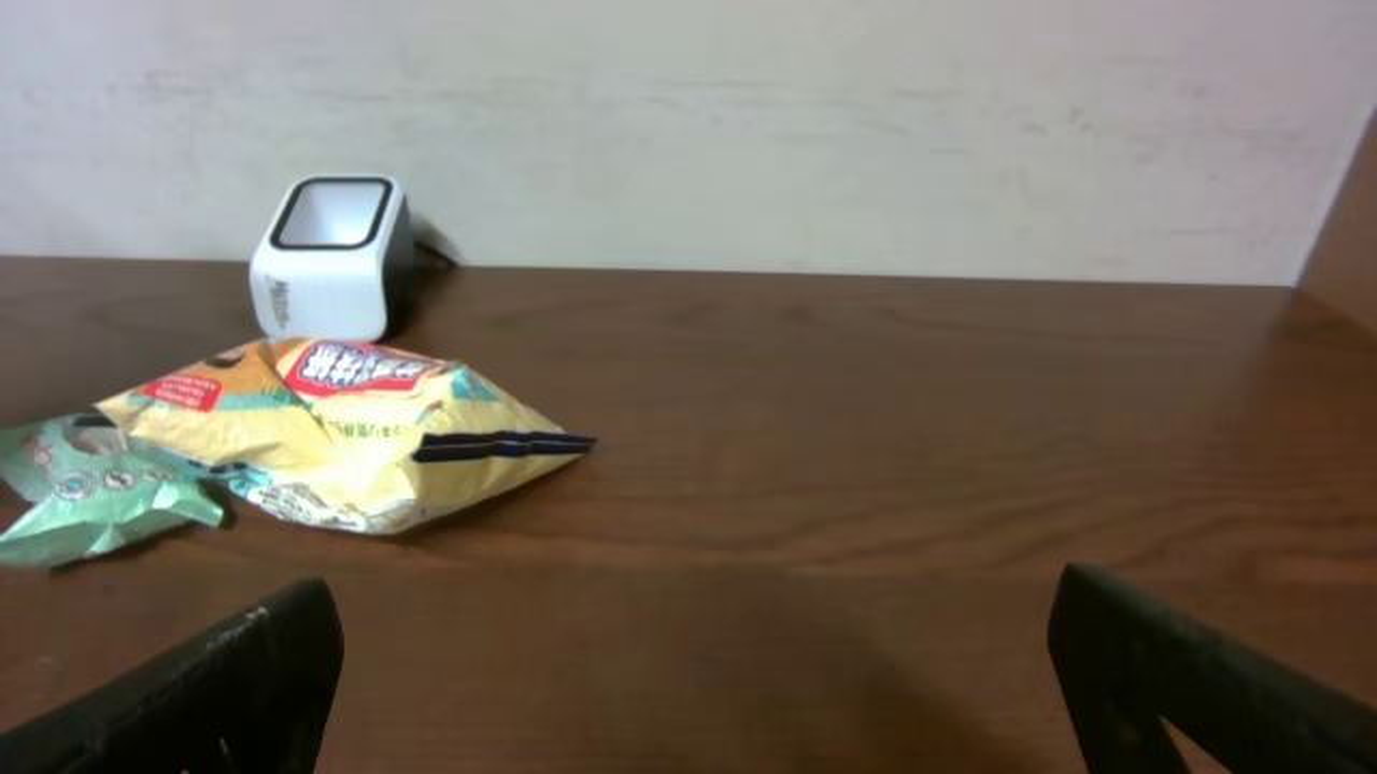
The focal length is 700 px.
Give your best guess for how wide the white-and-yellow plastic snack bag is. I need it in m. Answer in a sentence.
=> I'd say 0.094 m.
What's the depth to the white-and-yellow plastic snack bag (m)? Answer in a sentence.
=> It's about 0.326 m away.
I'd like the real length of the white-and-yellow plastic snack bag, please. I need it in m. Tell me briefly.
=> About 0.228 m.
